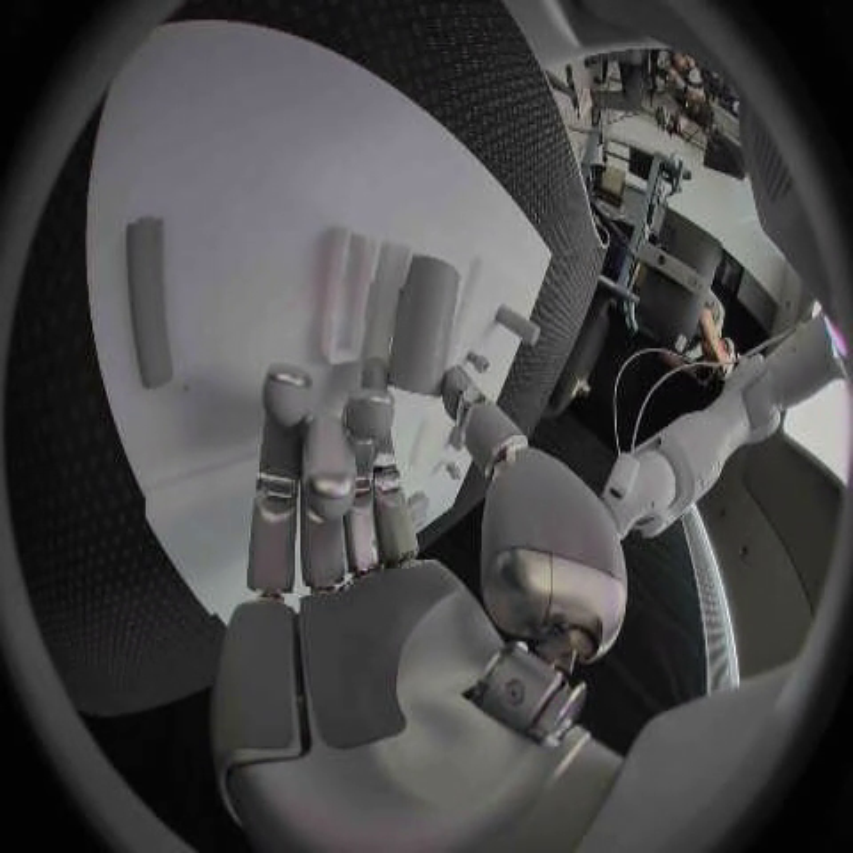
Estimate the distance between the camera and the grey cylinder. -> 11.8cm
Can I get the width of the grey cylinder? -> 3.0cm
